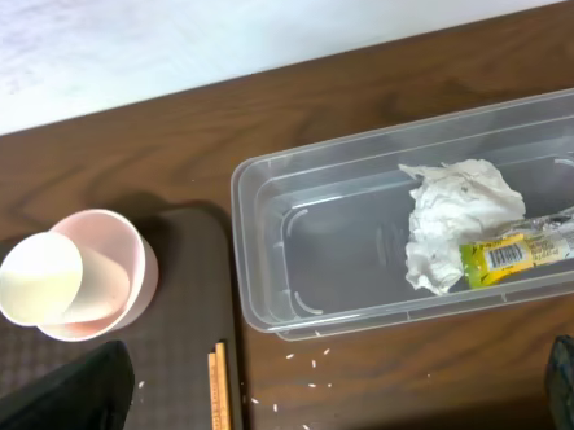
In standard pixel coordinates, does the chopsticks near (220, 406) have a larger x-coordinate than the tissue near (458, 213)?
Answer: No
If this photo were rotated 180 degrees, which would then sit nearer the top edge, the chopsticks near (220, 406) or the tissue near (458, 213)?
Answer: The chopsticks
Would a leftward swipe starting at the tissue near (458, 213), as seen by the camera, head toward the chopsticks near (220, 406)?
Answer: Yes
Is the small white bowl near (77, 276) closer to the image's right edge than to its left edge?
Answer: No
